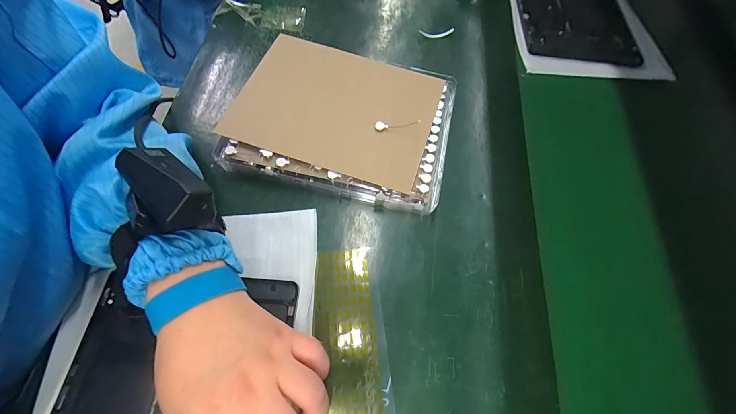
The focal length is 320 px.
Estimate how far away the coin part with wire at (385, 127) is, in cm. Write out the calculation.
Edges: (374, 123), (421, 122)
True size ≈ 4.6 cm
Apparent size = √((421 − 374)² + (123 − 122)²) = 47 px
Depth = focal length × true size / apparent size = 320 × 4.6 / 47 = 31.3 cm
